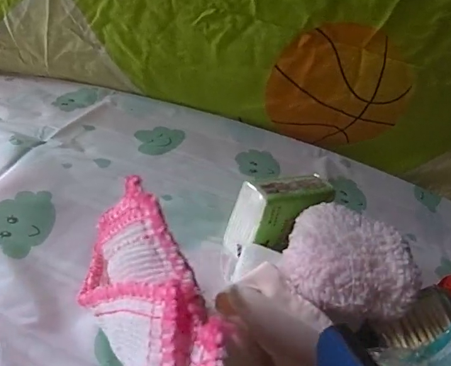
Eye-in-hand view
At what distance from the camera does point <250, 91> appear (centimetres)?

39.4 cm

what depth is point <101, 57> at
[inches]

15.6 in

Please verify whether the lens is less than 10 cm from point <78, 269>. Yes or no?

no

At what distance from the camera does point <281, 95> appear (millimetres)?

390 mm

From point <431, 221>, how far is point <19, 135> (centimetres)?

42.1 cm

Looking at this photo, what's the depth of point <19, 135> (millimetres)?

307 mm

